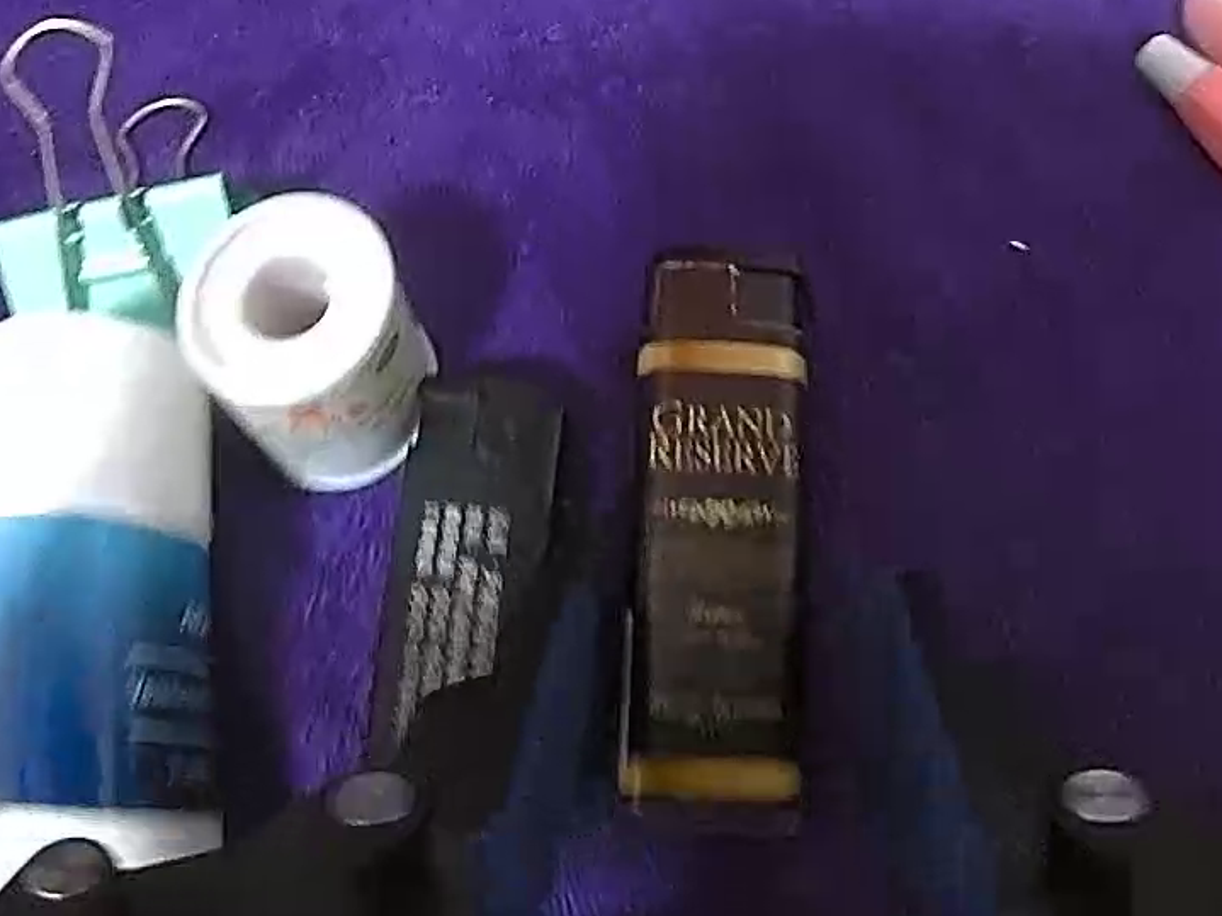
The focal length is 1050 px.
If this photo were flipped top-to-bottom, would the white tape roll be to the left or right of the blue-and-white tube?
Right.

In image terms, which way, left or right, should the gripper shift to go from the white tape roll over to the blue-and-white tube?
Left.

